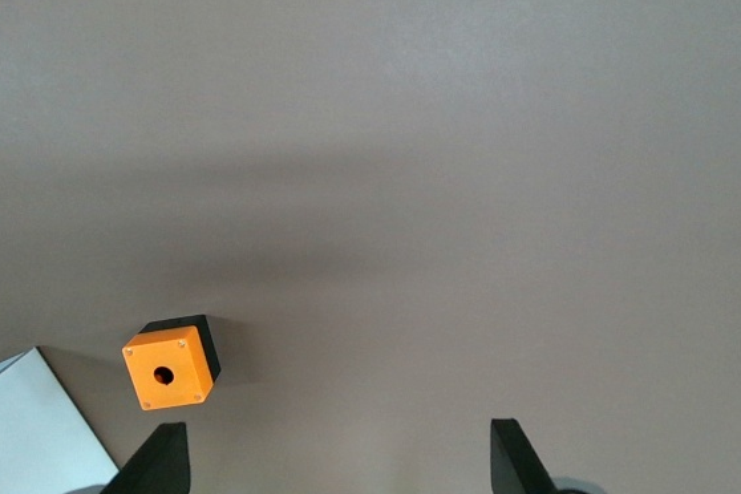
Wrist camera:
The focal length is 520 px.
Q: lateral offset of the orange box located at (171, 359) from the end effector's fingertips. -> Left: 19.9 cm
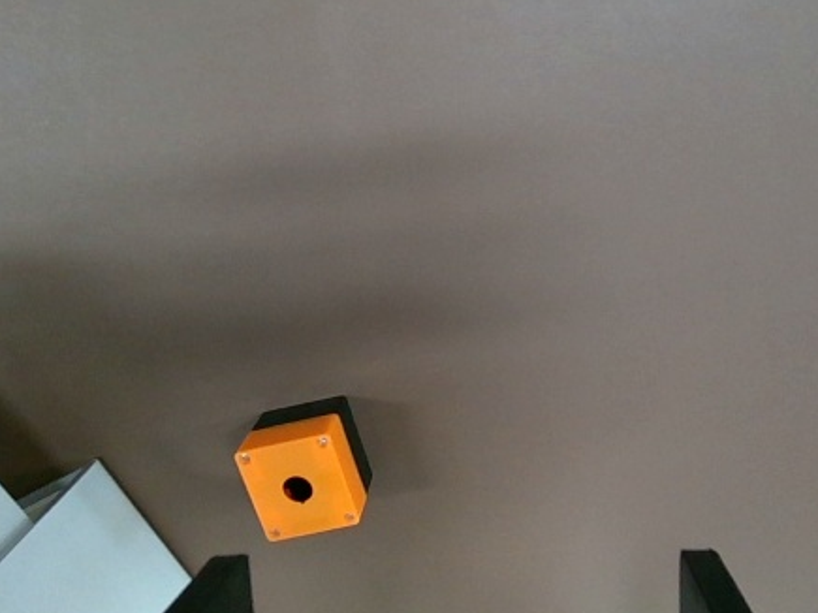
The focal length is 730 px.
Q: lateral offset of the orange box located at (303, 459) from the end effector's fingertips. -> Left: 13.6 cm
